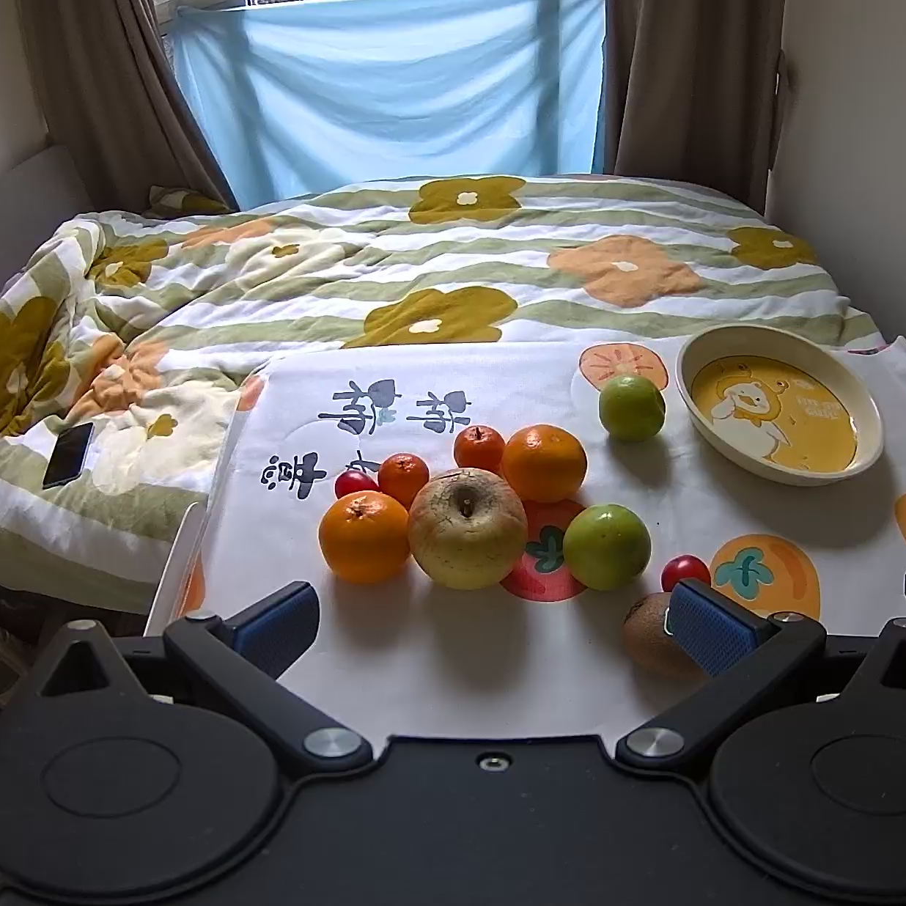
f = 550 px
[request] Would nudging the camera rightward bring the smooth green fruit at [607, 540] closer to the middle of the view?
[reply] Yes
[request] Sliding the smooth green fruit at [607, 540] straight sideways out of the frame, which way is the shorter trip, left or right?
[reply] Right
